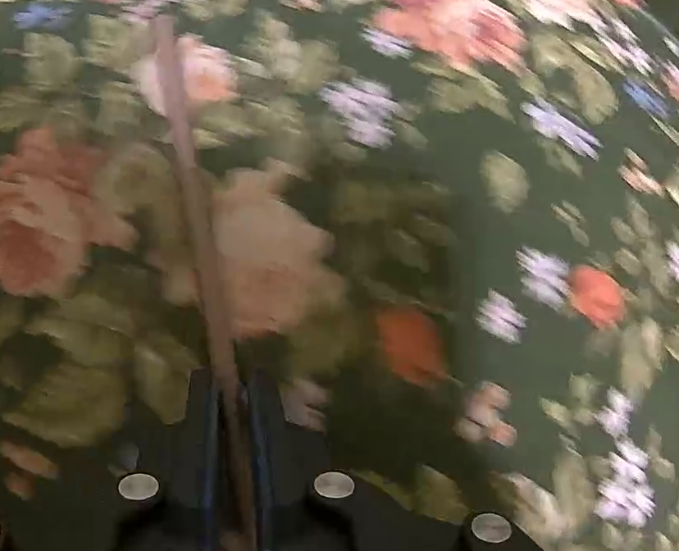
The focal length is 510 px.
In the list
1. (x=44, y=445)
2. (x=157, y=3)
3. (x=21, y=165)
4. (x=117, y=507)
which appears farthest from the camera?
(x=157, y=3)

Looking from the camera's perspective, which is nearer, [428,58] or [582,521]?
[582,521]

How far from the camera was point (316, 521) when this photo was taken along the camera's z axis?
7.5 cm

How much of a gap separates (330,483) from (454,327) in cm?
6.3

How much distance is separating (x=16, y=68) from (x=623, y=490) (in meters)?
0.25

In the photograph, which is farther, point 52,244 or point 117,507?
point 52,244

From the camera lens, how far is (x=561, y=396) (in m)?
0.13

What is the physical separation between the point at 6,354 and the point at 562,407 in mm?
157

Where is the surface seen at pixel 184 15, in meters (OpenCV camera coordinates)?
(-0.054, -0.098, 0.165)

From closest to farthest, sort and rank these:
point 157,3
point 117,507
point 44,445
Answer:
point 117,507 → point 44,445 → point 157,3

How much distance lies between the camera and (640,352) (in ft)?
0.46

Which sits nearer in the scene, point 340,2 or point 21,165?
point 21,165

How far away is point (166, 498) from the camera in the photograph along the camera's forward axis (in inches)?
2.89

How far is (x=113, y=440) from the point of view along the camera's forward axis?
0.12 metres

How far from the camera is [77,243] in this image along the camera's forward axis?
0.13 metres

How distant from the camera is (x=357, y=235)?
13.9 centimetres

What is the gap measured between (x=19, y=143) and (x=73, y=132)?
20 mm

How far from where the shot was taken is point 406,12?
178 millimetres

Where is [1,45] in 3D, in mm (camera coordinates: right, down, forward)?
(-128, -93, 151)

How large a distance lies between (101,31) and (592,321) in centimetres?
19.5

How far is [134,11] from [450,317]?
15.7 centimetres

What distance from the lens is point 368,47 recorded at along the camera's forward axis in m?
0.17

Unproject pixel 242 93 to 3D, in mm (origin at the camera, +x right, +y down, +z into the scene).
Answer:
(-30, -59, 155)
